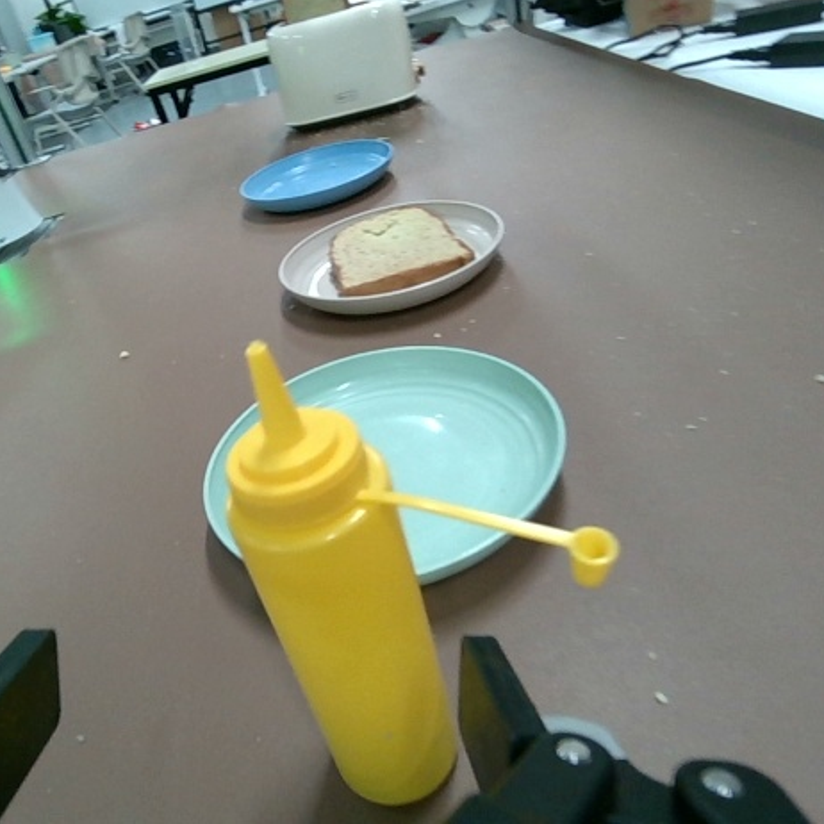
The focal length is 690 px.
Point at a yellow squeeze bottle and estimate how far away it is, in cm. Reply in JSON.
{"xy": [325, 555], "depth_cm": 17.4}
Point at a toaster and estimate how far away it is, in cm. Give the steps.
Position in the image: (345, 65)
Edge pixels: (277, 80), (410, 47)
Size in pixels = sqrt((410 - 277)^2 + (80 - 47)^2) = 137 px
Physical size: about 22.4 cm
Distance from the camera = focal length * physical size / size in pixels = 690 * 22.4 / 137 = 112.8 cm
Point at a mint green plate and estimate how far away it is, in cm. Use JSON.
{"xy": [468, 430], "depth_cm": 40.1}
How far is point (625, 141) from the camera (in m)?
0.751
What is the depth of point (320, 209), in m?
0.817
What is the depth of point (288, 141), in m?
1.143
